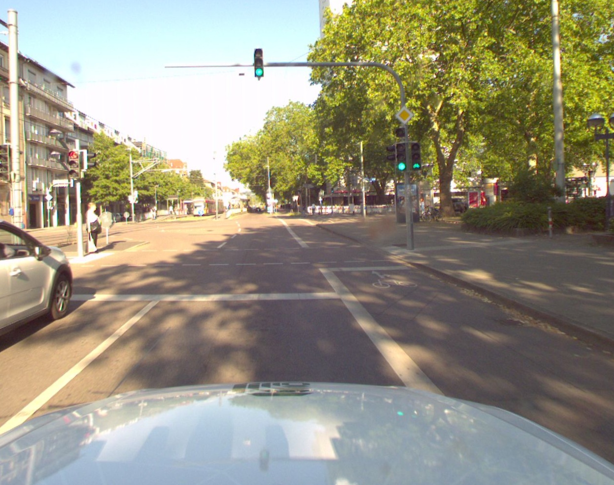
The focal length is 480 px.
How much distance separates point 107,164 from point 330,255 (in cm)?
6210

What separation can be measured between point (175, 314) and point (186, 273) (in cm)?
391

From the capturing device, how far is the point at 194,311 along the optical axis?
6.96 m

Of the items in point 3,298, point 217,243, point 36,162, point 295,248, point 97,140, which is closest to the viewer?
point 3,298

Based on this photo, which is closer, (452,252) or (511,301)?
(511,301)

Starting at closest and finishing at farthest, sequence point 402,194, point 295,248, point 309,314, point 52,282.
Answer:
point 52,282 → point 309,314 → point 295,248 → point 402,194

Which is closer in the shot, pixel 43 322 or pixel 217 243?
pixel 43 322

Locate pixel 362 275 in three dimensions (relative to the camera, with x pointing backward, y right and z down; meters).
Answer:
(-10.42, 1.12, 0.67)

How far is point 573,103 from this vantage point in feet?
92.4

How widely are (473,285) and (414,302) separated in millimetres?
1413

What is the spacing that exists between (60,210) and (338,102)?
5347 centimetres

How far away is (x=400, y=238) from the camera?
60.3ft

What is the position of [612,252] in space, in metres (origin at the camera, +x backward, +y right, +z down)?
(-11.47, 6.79, 0.17)

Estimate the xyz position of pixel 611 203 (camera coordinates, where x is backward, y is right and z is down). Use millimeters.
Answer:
(-16316, 9703, -1308)

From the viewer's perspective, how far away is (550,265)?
1004cm

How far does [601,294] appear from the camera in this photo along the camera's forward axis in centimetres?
720

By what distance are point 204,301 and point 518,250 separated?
346 inches

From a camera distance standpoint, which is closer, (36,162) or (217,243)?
(217,243)

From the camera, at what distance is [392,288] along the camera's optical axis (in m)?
8.76

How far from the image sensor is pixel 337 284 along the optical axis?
9298mm

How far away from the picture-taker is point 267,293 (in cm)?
844

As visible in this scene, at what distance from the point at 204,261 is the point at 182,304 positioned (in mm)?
5613

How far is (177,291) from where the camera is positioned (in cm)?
858
